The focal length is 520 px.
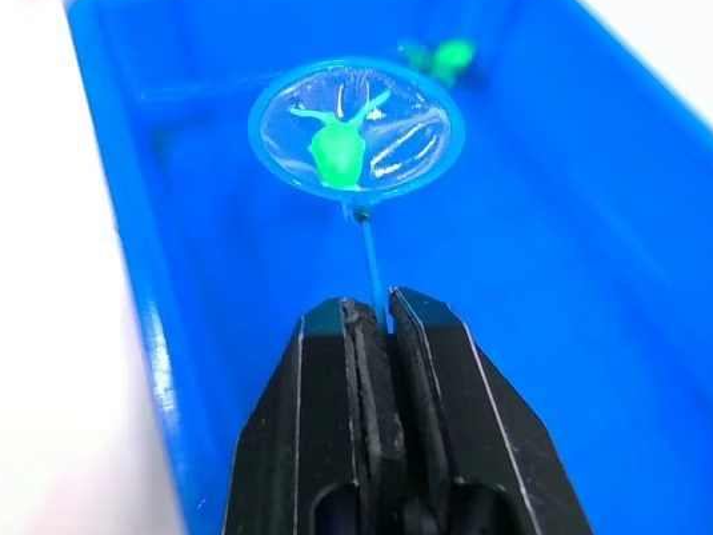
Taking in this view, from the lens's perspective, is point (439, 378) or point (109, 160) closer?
point (439, 378)

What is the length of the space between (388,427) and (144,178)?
0.13 m

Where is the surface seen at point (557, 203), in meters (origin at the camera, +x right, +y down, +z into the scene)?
(0.090, -0.029, 0.239)

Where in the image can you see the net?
[349, 124]

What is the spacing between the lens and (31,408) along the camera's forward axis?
192mm

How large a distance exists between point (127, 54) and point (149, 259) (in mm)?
119

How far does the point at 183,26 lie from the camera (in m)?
0.21

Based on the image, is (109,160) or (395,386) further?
(109,160)

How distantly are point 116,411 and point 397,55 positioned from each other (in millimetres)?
211

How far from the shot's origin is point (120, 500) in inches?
6.97

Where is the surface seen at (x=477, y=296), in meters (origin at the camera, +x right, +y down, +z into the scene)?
(0.048, 0.012, 0.210)

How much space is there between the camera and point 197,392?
124mm

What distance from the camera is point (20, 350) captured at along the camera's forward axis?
8.04 inches

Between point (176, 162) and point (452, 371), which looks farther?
point (176, 162)

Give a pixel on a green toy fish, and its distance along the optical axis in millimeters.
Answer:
[336,147], 174 millimeters

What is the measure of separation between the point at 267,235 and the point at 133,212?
6.7cm

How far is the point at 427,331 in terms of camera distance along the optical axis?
73 mm

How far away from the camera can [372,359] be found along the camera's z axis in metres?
0.07

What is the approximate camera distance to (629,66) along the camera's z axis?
0.646ft
